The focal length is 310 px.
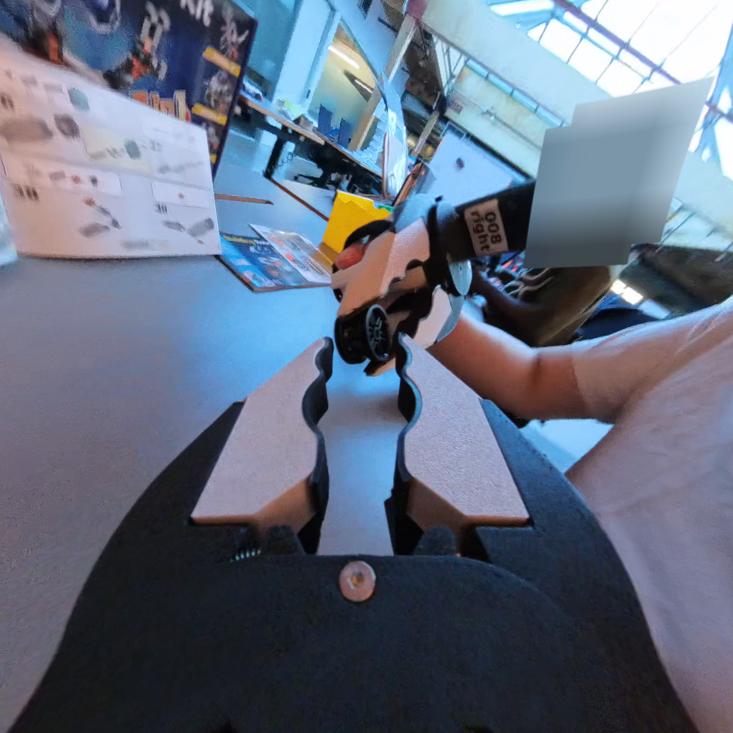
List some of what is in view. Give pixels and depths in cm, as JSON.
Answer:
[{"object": "open instruction sheet", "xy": [107, 178], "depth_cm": 25.4}]

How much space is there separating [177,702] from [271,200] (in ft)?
2.586

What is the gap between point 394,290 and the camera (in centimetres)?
24.0

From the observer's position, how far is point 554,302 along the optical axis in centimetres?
100.5

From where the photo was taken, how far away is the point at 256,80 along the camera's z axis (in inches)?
191.96

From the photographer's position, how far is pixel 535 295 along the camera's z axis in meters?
1.062

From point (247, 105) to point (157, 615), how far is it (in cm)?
278.4

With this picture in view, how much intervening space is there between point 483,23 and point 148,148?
6.642 meters

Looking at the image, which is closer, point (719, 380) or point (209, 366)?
point (209, 366)

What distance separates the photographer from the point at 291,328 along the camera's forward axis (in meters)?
0.347

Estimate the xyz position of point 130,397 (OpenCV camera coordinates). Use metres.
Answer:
(-0.149, 0.020, 0.194)

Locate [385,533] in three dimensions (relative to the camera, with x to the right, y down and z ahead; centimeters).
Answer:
(1.3, 11.9, 21.8)

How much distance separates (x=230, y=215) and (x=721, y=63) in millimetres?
7200

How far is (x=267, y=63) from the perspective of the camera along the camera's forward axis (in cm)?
483.7

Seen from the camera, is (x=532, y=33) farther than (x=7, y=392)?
Yes

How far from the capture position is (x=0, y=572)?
118 mm

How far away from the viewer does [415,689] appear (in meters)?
0.040

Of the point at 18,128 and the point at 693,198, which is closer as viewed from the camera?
the point at 18,128
